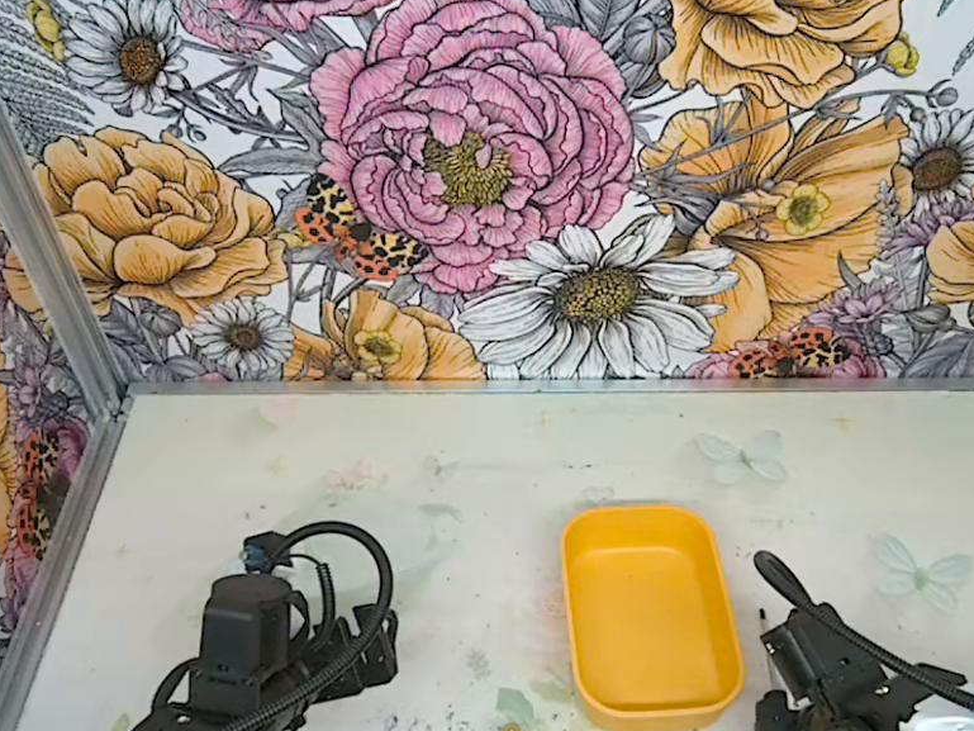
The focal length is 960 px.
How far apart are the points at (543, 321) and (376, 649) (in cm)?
54.5
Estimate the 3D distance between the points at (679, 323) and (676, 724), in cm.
51.2
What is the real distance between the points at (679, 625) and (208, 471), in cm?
58.5
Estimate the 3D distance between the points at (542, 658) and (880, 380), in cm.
62.8
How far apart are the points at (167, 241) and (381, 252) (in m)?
0.245
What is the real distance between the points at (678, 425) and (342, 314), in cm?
44.1
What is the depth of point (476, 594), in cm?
103.5
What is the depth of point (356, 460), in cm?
115.8
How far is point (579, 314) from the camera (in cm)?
119.9
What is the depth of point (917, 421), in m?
1.223
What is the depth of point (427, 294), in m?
1.171
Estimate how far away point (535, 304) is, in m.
1.187
